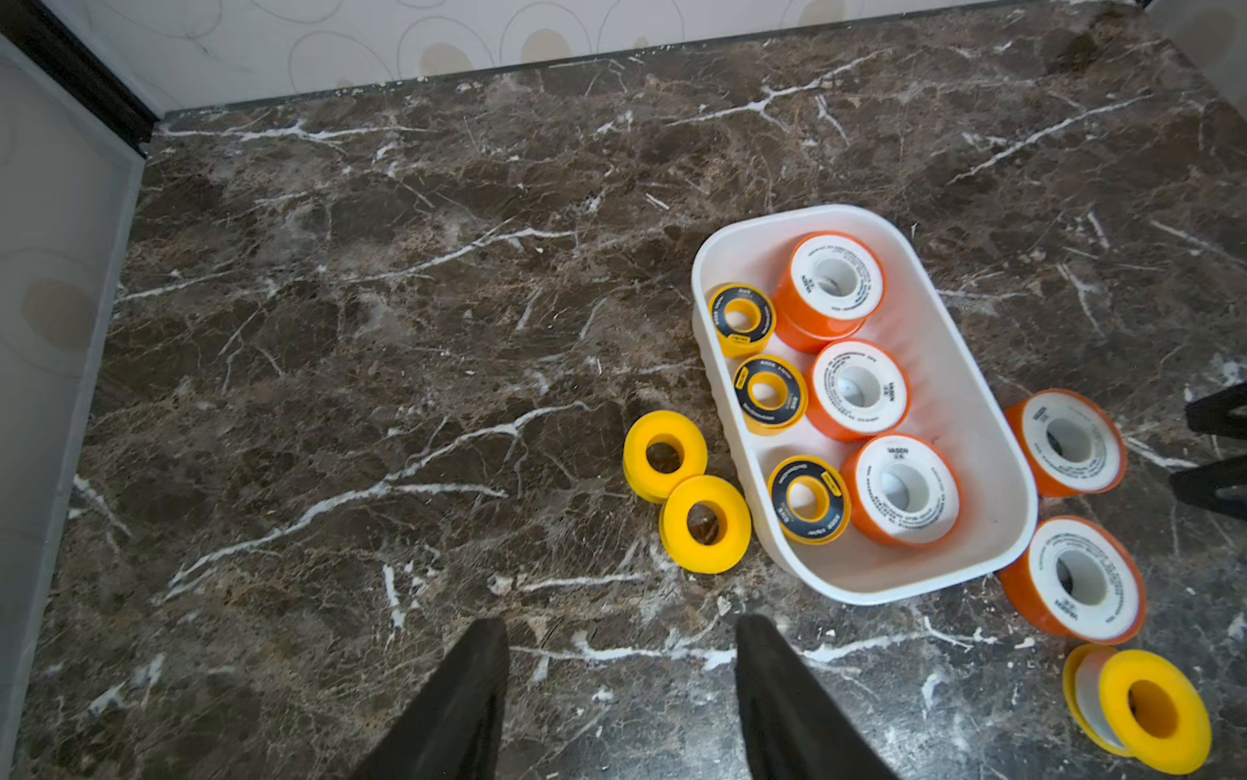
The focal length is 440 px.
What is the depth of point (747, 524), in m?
0.286
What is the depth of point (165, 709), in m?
0.270
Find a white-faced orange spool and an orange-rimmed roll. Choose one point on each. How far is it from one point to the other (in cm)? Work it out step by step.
White-faced orange spool: pixel (859, 388), depth ≈ 33.3 cm
Orange-rimmed roll: pixel (1071, 583), depth ≈ 29.8 cm
Difference in the image plane ≈ 17.8 cm
Depth difference = 33.3 − 29.8 = 3.5 cm
Straight-line distance = √(difference in the image plane² + depth difference²) = √(17.8² + 3.5²) = 18.1 cm
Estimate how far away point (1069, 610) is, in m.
0.274
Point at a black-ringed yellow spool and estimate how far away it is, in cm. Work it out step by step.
Pixel: (742, 312)
Edge pixels: (732, 283), (755, 353)
Size in pixels = √((755 − 732)² + (353 − 283)²) = 74 px
Physical size ≈ 5.8 cm
Depth = focal length × physical size / size in pixels = 440 × 5.8 / 74 = 34.5 cm
